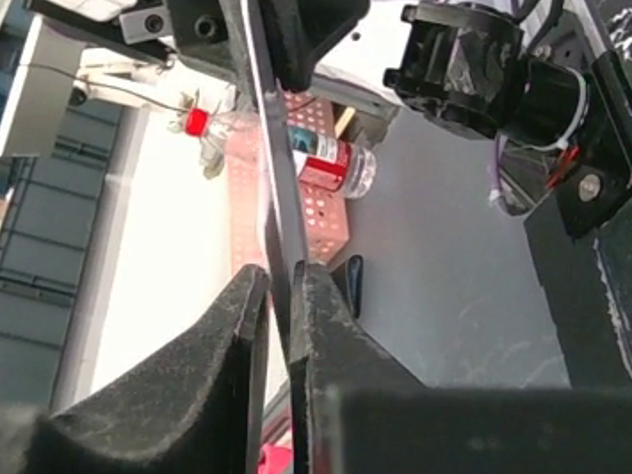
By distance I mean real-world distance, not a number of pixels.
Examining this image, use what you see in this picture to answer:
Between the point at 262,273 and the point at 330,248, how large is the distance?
31.38 inches

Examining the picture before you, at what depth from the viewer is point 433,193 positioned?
2.511 feet

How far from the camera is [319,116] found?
947mm

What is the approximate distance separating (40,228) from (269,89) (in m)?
2.593

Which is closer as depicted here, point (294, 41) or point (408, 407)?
point (408, 407)

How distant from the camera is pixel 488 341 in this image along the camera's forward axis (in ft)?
2.015

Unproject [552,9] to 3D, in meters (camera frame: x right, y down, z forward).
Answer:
(0.185, -0.178, 0.591)

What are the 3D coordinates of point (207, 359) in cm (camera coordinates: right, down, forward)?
(-1.3, 1.4, 9.3)

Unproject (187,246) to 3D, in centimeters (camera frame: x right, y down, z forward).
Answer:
(-34.0, 2.3, 206.0)

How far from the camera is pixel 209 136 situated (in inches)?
34.26

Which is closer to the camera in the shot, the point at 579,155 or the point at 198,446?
the point at 198,446

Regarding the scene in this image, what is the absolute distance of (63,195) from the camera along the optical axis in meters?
2.715

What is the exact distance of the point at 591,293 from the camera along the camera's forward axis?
51.4 centimetres

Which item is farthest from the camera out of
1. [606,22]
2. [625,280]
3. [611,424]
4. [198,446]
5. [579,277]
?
[606,22]

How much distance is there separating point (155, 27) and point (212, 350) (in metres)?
0.167

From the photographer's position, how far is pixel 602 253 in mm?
516

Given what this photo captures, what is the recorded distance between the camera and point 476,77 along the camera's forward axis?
502 mm

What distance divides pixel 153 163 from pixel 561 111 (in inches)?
88.31

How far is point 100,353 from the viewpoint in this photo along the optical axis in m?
2.351

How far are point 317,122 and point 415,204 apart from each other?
201 millimetres

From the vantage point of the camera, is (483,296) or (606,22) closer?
(606,22)

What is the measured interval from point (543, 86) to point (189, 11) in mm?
377

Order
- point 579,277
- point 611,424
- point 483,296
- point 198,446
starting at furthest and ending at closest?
point 483,296 > point 579,277 > point 198,446 > point 611,424
